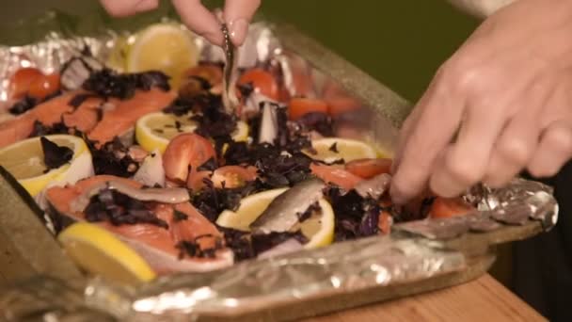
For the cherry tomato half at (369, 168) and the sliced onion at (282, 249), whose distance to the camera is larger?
The cherry tomato half
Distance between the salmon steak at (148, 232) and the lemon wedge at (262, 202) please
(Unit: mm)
83 mm
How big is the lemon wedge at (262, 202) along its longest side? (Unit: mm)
63 mm
